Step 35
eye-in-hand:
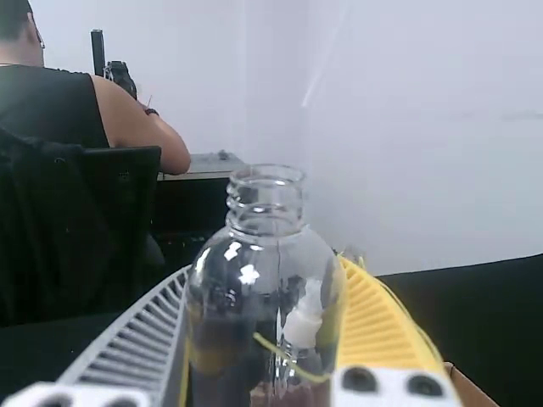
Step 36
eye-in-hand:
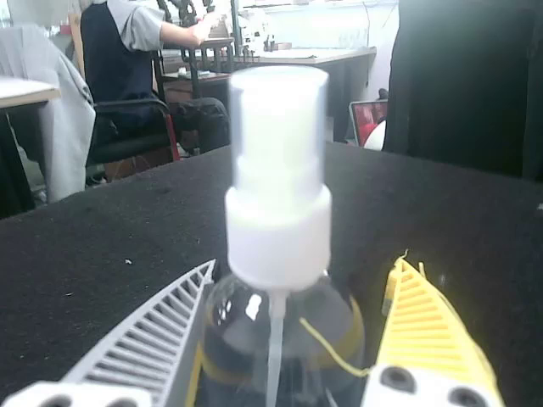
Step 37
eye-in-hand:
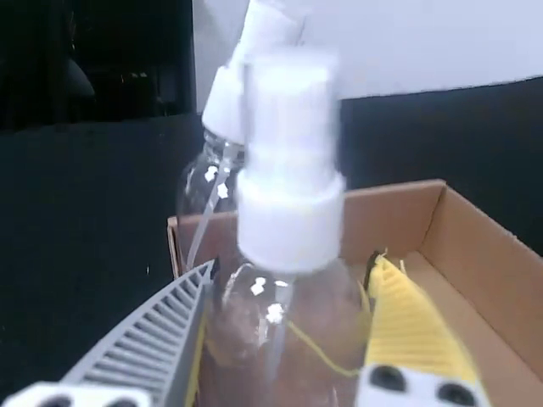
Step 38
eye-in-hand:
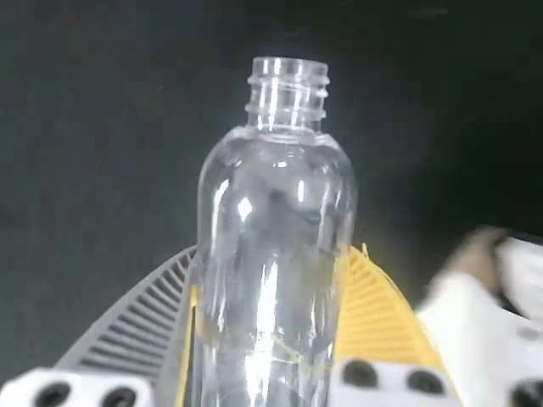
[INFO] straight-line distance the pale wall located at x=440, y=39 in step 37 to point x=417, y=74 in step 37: 8.9 centimetres
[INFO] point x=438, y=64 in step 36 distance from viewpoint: 55.0 centimetres
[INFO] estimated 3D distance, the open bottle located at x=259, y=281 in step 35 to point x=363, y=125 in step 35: 125.1 centimetres
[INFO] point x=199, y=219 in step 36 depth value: 32.3 centimetres
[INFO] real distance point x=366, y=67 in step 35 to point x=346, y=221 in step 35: 52.0 centimetres
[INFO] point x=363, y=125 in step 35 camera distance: 126.9 centimetres
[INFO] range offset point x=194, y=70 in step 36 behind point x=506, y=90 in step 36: 134.8 centimetres
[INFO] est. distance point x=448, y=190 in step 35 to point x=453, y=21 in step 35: 40.7 centimetres
